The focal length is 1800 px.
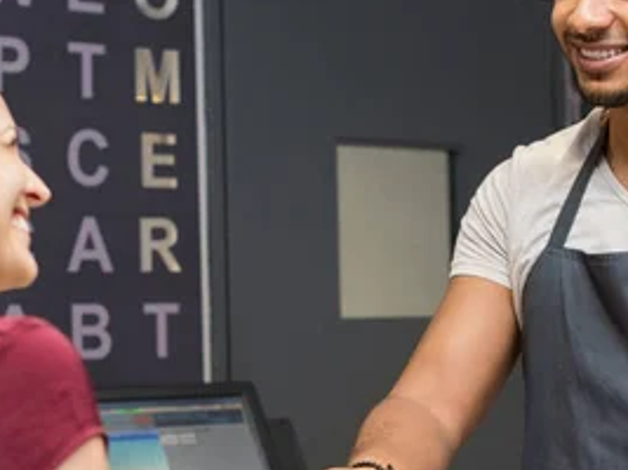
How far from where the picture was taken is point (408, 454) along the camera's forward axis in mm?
2263

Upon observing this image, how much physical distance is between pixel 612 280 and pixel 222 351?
1.54 m

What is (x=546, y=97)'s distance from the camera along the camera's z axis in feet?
14.3

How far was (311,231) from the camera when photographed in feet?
12.6

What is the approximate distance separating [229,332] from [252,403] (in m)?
0.31

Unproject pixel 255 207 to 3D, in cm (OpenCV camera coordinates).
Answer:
(-12, -6, 376)

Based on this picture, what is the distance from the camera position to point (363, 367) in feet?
12.9

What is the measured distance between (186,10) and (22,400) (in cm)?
237

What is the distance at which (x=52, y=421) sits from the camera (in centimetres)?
138

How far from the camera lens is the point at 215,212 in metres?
3.69

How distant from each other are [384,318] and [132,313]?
2.23ft

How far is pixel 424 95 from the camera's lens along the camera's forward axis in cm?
410

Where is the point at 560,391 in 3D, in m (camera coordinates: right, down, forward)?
(0.31, 0.20, 2.28)

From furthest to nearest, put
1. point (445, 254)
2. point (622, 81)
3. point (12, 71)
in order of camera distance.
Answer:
1. point (445, 254)
2. point (12, 71)
3. point (622, 81)

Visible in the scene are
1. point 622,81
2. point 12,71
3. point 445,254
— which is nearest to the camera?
point 622,81

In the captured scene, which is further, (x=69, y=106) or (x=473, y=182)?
(x=473, y=182)

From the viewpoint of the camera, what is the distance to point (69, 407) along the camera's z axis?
1394mm

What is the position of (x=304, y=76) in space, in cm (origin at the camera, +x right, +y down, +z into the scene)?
(-2, -34, 387)

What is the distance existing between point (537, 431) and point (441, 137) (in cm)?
187

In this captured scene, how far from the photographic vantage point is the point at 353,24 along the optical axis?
396cm

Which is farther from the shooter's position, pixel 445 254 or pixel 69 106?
pixel 445 254

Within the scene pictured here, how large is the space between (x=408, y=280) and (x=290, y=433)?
745 millimetres

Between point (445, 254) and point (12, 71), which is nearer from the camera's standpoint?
point (12, 71)
